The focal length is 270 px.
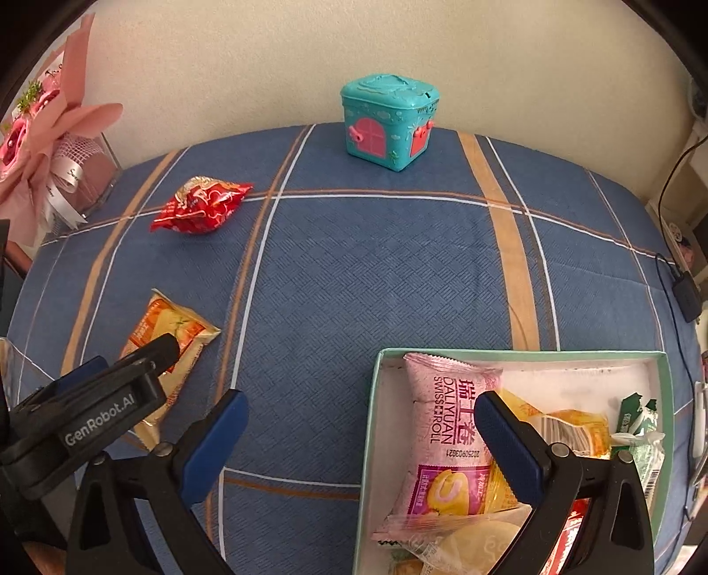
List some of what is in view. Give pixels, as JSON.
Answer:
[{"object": "green box", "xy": [663, 379]}]

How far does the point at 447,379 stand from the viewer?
0.418 ft

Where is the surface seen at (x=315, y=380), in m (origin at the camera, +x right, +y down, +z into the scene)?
(-0.026, 0.042, 0.160)

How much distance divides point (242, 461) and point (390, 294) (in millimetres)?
146

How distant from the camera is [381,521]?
120 mm

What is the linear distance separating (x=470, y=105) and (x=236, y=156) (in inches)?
12.48

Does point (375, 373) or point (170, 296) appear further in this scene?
point (170, 296)

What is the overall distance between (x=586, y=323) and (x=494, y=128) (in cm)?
30.3

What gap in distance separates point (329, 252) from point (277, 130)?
235 millimetres

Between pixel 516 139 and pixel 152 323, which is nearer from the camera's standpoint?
pixel 152 323

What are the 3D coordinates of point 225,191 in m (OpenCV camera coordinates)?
(-0.117, -0.105, 0.201)

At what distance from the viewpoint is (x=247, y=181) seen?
0.780 ft

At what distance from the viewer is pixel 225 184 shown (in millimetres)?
204

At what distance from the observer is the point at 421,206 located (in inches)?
8.52

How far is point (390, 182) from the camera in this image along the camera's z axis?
0.762 ft

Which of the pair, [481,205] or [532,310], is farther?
[481,205]

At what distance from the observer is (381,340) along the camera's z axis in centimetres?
16.9

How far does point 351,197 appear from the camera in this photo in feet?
0.730
